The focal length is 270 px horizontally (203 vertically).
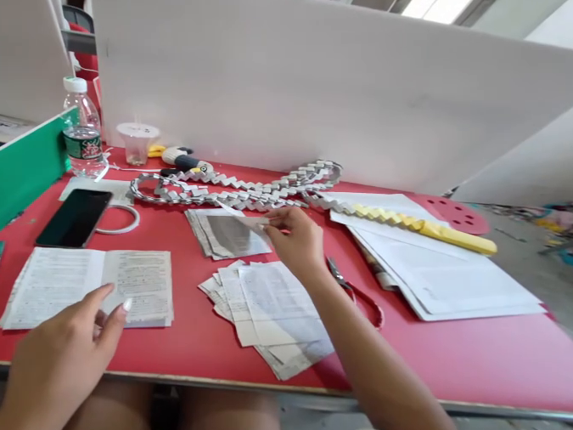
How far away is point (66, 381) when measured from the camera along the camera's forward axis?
147 millimetres

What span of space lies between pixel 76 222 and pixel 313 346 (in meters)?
0.507

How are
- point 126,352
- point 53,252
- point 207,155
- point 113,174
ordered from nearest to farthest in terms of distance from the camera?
point 126,352
point 53,252
point 113,174
point 207,155

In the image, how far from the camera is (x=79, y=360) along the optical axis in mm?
157

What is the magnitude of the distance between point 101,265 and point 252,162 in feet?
1.619

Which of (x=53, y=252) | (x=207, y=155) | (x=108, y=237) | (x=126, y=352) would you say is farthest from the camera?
(x=207, y=155)

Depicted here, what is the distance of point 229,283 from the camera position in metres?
0.382

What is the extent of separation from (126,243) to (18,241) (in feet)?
0.517

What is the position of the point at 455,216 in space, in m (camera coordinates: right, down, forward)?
(0.677, 0.011, 1.475)

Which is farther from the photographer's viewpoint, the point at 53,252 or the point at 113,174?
the point at 113,174

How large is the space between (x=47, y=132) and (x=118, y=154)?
0.202 metres

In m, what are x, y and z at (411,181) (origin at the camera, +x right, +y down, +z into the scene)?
(0.306, -0.116, 0.869)

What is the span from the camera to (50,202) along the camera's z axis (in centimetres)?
36.0

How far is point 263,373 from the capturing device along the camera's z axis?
1.020ft

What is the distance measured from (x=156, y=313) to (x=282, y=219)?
23.0 cm

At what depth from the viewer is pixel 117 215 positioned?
0.389 metres

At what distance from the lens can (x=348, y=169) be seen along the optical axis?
2.600 feet

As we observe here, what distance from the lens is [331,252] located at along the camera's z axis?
1.786 ft

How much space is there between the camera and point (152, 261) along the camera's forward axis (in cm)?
34.2

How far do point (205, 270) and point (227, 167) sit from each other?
0.385m

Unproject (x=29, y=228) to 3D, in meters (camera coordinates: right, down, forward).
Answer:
(-0.385, 0.028, 0.306)

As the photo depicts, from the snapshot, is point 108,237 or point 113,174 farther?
point 113,174

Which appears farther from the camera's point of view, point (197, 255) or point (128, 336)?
point (197, 255)
